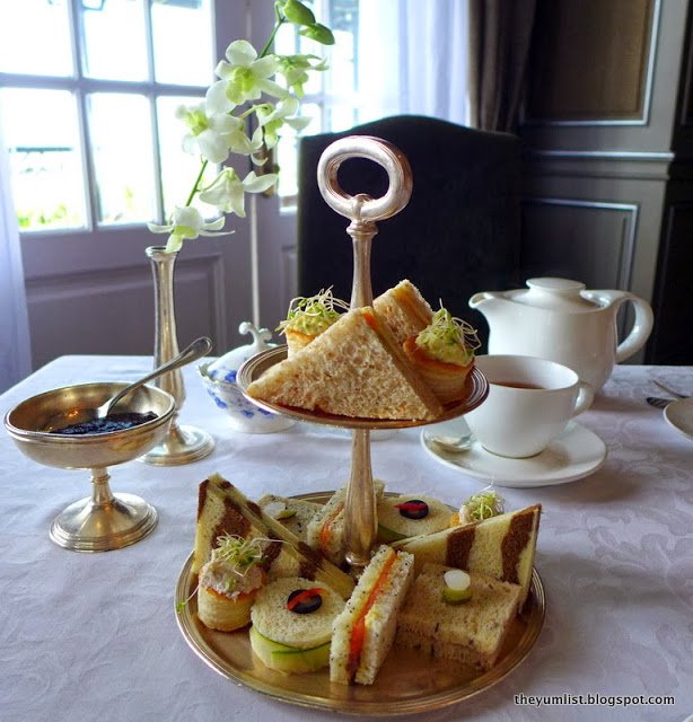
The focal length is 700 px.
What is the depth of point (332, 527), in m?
0.612
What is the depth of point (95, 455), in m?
0.676
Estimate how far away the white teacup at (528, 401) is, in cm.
79.1
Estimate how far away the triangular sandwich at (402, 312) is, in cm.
58.6
